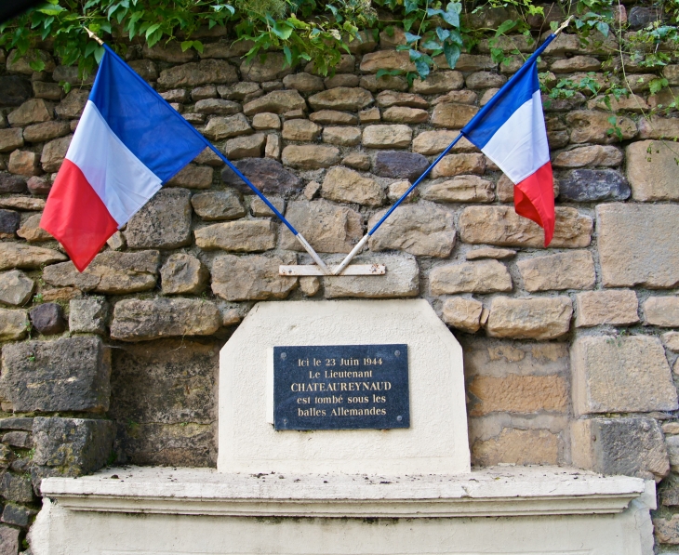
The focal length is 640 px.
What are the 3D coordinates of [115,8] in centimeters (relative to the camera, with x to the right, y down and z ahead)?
(-93, -111, 265)

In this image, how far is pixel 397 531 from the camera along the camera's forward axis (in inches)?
90.7

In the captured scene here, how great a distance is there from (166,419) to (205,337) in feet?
1.23

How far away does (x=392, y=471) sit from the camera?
2438 mm

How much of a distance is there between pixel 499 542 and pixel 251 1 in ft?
7.60

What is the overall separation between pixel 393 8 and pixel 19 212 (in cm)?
184

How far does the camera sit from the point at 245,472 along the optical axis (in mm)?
2443

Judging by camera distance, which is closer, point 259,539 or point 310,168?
point 259,539

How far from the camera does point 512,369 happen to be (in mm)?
2660

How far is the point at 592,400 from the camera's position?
247cm

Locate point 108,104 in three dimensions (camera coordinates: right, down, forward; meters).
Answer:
(-0.88, -0.66, 2.42)

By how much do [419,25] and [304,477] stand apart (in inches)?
77.4

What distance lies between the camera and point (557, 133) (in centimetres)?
272

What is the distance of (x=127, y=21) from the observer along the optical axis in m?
2.75

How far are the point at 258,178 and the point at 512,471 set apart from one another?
1563 millimetres

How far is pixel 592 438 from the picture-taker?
2.44 meters

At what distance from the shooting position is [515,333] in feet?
8.44

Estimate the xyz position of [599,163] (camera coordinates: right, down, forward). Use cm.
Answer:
(110, -48, 270)

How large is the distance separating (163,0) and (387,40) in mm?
959
